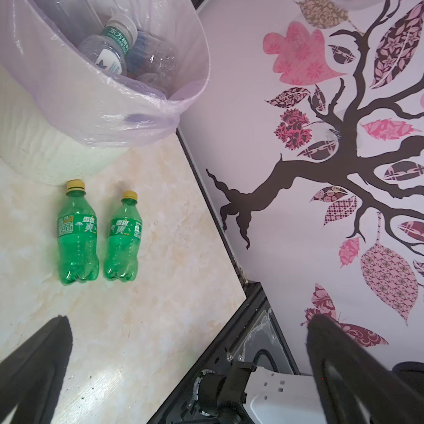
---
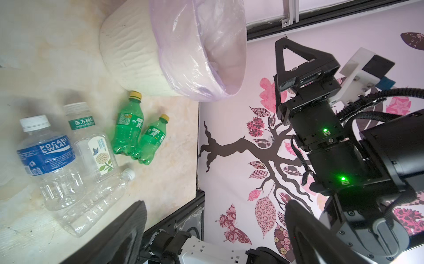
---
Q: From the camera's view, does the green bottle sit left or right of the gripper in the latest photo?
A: left
